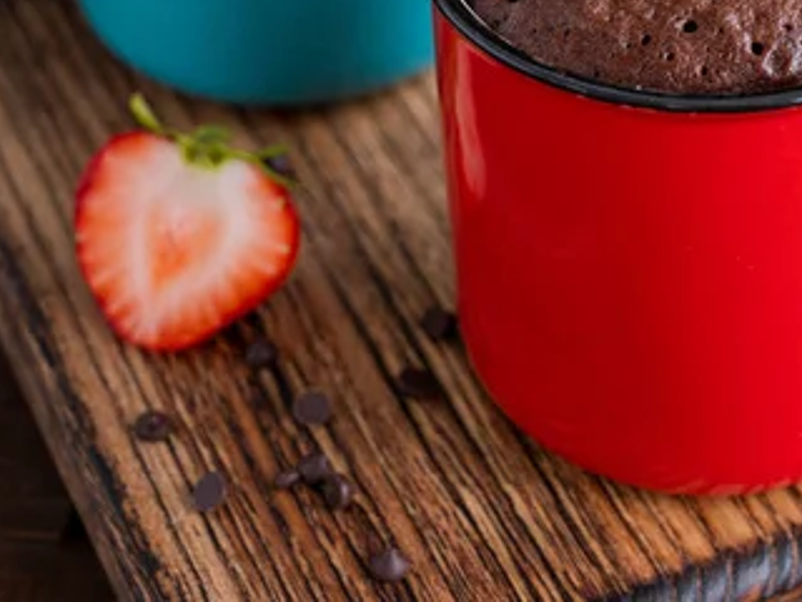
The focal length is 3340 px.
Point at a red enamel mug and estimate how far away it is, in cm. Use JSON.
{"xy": [713, 199], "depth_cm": 43.7}
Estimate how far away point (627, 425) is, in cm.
46.5
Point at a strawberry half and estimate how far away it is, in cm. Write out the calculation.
Pixel: (181, 232)
Endpoints: (141, 347), (216, 126)
Apparent size = √((216 - 141)² + (347 - 126)²) = 233 px
True size ≈ 3.5 cm
Distance from the camera = focal length · true size / apparent size = 3340 · 3.5 / 233 = 50.2 cm
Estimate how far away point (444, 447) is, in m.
0.487
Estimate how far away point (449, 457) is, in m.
0.485
